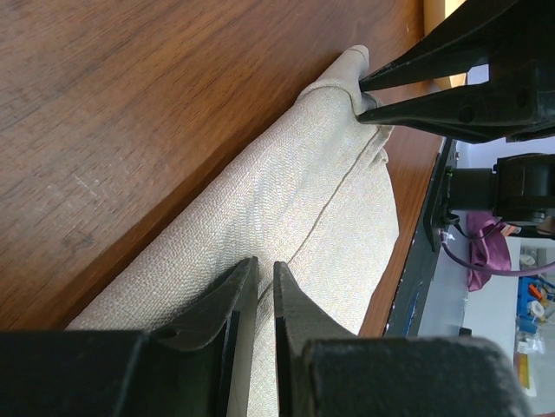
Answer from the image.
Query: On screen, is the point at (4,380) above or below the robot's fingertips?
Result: below
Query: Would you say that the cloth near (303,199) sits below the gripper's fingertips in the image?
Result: no
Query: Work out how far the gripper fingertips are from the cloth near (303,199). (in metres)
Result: 0.046 m
